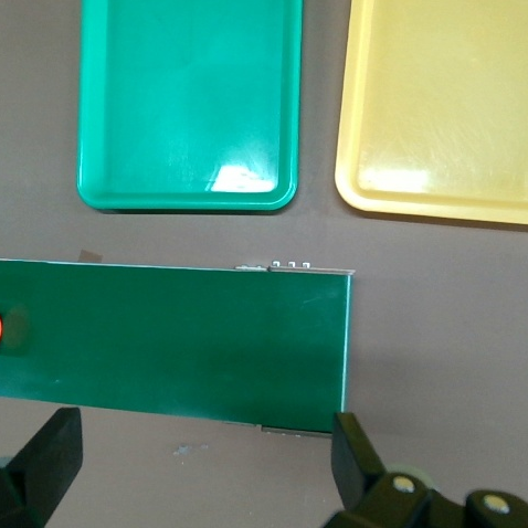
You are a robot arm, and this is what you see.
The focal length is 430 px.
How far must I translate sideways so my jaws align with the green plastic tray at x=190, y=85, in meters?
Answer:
left 0.042 m
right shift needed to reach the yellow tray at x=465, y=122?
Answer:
yes
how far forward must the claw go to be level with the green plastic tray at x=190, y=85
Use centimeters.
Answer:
roughly 36.0 cm
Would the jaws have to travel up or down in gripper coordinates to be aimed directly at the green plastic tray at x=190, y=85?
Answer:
up
